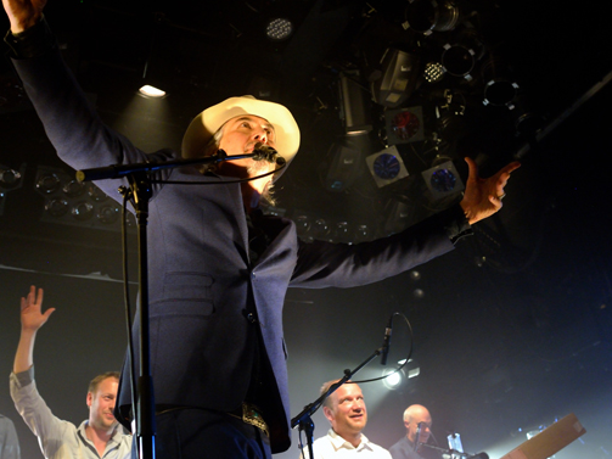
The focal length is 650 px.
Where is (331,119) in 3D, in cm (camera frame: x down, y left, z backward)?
(-104, -24, -617)

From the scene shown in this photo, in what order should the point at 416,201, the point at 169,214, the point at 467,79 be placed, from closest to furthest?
the point at 169,214 < the point at 467,79 < the point at 416,201

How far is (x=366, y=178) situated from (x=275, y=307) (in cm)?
463

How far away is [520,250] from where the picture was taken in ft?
21.1

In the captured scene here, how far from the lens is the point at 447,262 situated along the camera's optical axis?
731cm

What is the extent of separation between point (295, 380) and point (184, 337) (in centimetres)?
582

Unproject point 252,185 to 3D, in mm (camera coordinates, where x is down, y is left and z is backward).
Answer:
(-163, 199, -2399)

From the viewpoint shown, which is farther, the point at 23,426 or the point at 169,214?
the point at 23,426

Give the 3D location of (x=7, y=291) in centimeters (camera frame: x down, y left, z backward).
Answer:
(60, 287, -611)

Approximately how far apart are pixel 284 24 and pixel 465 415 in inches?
194

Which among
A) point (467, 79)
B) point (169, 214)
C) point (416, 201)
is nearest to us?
point (169, 214)

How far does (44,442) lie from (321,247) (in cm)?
421

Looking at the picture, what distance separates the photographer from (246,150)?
2.45 meters

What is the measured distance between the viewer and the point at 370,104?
600cm

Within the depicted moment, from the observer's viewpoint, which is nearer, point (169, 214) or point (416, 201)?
point (169, 214)

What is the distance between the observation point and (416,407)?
7521 millimetres

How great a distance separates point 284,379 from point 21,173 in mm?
4638

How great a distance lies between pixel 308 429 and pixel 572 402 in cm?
419

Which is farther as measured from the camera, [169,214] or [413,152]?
[413,152]

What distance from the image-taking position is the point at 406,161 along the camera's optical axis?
6329 mm

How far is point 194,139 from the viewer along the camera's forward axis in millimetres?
2803

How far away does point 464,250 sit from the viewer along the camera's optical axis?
705 cm

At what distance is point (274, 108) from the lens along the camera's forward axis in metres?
2.98
